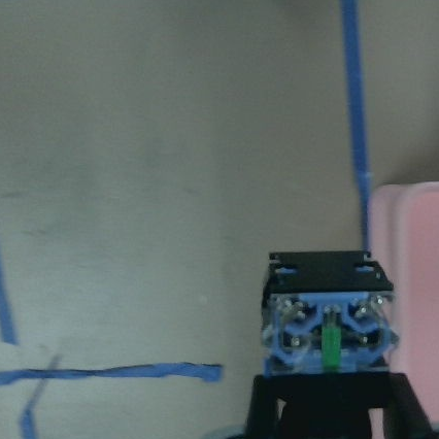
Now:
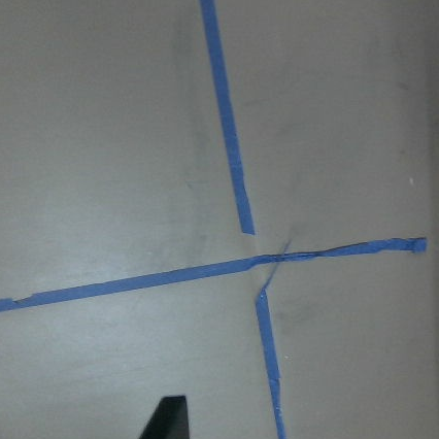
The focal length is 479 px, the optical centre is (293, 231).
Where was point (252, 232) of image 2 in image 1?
[15, 343]
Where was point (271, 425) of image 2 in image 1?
out of view
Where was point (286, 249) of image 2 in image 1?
[56, 365]
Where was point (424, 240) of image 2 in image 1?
[219, 367]
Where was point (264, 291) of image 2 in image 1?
[29, 408]
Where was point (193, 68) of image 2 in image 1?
out of view
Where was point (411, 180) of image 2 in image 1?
[203, 299]
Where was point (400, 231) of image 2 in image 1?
[190, 354]
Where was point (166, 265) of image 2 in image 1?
out of view
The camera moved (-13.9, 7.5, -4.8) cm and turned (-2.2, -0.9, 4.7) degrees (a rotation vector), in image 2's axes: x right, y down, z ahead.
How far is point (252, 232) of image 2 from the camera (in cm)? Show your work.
In image 1: (15, 343)
Lens distortion: small
Corrected for the turn = (15, 343) rotated by (2.2, 0.9, -4.7) degrees = (37, 345)
Disparity in x = 37 - 252 = -215 px
Pixels from centre = 37 - 293 = -256 px
Depth = (focal length * move right - pixels from centre * move ahead) / disparity = (479 * (-13.9) - (-256) * (-4.8)) / (-215) = (-6658.1 - 1228.8) / (-215) = -7886.9 / (-215) = 36.7 cm
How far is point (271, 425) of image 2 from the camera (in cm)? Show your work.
In image 1: out of view, so can't triangulate
Estimated depth: about 40.3 cm
